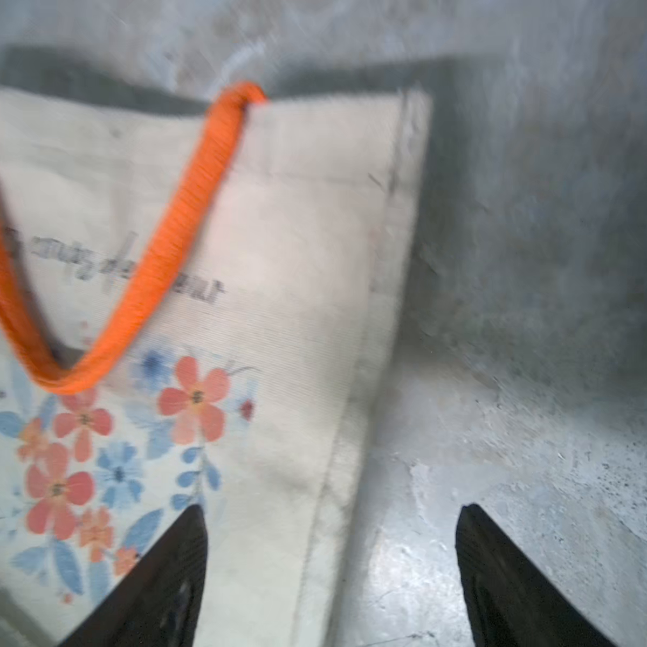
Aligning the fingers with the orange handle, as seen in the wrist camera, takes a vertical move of 4.0 centimeters up.
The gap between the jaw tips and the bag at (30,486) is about 19.6 centimeters.
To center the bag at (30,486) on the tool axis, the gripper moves 16.3 centimeters left and 7.7 centimeters down.
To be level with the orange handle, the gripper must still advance 9.0 centimeters.
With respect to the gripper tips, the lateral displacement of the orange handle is 7.2 centimeters left.
